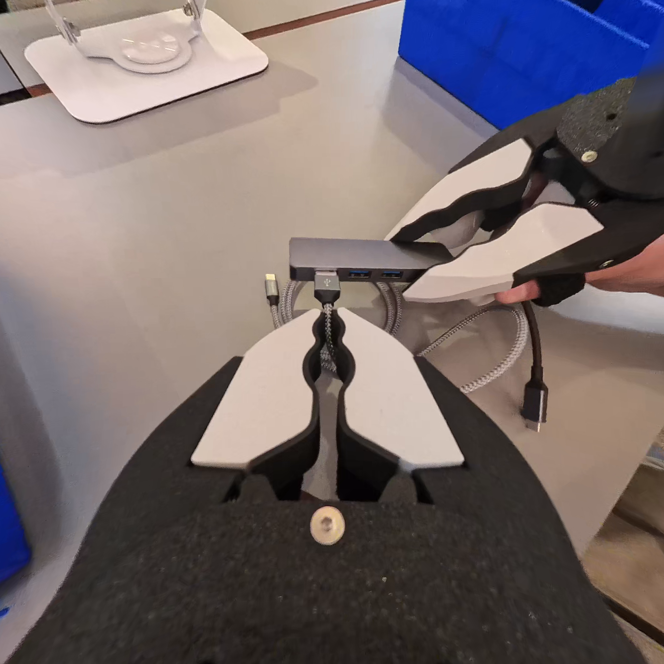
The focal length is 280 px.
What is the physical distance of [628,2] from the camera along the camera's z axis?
31.9 centimetres

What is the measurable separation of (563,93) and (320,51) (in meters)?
0.29

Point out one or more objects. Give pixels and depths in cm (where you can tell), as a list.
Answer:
- grey table [162, 233]: 22.9 cm
- USB-C plug [535, 406]: 18.3 cm
- braided grey cable [329, 334]

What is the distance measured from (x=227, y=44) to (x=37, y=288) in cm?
36.0

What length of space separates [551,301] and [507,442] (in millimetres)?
133

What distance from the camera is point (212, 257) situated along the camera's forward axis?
0.737 ft

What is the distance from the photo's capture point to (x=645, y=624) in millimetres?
192

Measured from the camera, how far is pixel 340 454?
0.249 feet

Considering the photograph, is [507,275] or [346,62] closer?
[507,275]

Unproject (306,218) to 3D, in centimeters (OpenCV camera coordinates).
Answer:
(-2.3, -10.2, 24.9)

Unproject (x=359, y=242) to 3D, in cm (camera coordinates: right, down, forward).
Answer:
(1.7, -5.5, 17.1)

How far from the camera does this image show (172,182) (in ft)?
0.83

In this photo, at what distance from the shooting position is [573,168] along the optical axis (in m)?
0.14

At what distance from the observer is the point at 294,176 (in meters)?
0.27

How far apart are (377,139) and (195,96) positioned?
0.20 m

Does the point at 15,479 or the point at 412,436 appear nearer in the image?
the point at 412,436

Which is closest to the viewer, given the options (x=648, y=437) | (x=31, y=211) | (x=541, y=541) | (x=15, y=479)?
(x=541, y=541)

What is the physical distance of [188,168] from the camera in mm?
261
